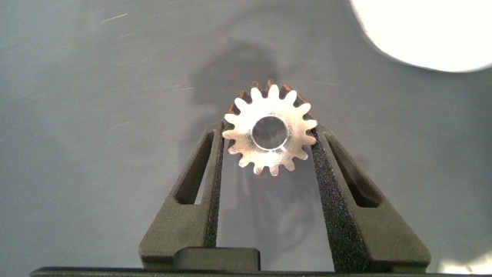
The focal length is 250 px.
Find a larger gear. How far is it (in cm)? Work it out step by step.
Location: (269, 148)
Opposite edges: (252, 162), (289, 91)
Size in the image = sqrt((289 - 252)^2 + (162 - 91)^2) = 80 px
Physical size: about 3.5 cm
Depth = focal length * physical size / size in the image = 250 * 3.5 / 80 = 10.9 cm
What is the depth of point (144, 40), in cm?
16.6
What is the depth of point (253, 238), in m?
0.211
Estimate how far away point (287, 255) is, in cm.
21.6
